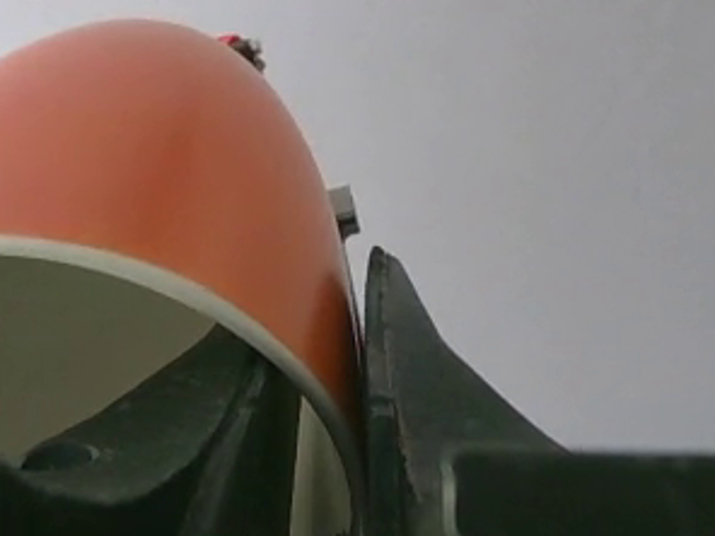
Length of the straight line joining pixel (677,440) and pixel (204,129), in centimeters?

Somewhere around 66.3 cm.

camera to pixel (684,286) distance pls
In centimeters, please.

That's 66.9 cm.

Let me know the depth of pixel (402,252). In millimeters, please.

About 670 mm from the camera.

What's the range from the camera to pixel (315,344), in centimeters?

10.9 cm.

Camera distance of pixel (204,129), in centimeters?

12.1 cm.

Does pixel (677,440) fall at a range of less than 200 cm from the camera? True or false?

true

